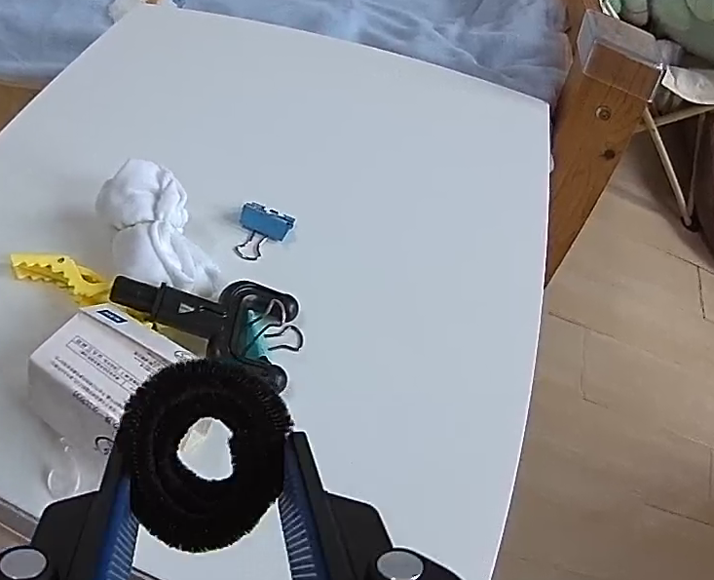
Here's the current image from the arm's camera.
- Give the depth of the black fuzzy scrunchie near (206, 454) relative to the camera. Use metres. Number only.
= 0.234
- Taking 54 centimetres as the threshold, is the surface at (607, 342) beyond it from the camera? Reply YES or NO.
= YES
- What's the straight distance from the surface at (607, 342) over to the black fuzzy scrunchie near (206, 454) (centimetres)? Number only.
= 84.8
